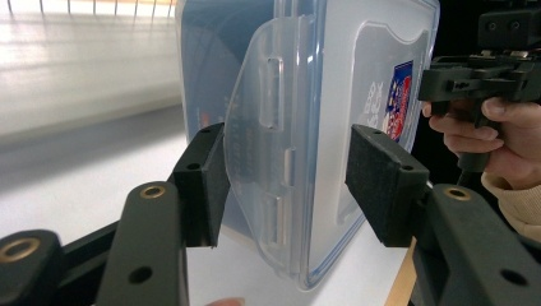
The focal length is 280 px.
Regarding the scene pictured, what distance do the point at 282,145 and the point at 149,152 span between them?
0.654 ft

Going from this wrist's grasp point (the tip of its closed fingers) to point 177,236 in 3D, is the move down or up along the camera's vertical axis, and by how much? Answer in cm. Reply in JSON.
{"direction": "down", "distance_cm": 2.3}

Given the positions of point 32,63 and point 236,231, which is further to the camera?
point 32,63

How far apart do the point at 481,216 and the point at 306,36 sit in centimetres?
6.8

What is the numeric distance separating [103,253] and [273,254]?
7.3 centimetres

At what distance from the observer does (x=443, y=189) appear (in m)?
0.07

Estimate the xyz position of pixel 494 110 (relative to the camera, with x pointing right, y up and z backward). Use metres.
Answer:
(0.176, 0.034, -0.216)

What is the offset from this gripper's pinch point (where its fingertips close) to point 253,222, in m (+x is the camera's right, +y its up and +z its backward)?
(-0.012, -0.036, -0.016)

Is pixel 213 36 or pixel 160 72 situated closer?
pixel 213 36

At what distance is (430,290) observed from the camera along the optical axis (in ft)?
0.22

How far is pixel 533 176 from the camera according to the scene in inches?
11.03

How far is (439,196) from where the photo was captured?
7.1 cm

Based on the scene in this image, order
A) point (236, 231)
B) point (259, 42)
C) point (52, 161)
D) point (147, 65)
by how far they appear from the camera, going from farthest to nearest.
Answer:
point (147, 65)
point (52, 161)
point (236, 231)
point (259, 42)

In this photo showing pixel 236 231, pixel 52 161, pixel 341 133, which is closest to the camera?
pixel 341 133

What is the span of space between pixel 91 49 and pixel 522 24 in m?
0.40

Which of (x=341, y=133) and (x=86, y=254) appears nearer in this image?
(x=86, y=254)

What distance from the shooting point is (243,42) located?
0.10 m

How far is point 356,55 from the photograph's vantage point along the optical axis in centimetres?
12.0

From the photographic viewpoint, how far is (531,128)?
0.24m

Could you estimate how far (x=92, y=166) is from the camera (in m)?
0.23

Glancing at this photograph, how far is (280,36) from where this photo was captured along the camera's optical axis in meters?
0.09

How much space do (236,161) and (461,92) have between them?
19.6cm

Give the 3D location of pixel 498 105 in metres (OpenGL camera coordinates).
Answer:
(0.179, 0.038, -0.216)

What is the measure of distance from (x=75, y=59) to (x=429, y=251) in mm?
331

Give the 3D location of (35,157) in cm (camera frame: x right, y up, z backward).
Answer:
(-18.0, -0.3, -21.0)

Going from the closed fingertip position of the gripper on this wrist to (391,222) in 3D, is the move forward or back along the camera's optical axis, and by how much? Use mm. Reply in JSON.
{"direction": "back", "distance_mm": 24}

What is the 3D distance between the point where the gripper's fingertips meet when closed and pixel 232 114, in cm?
2.2
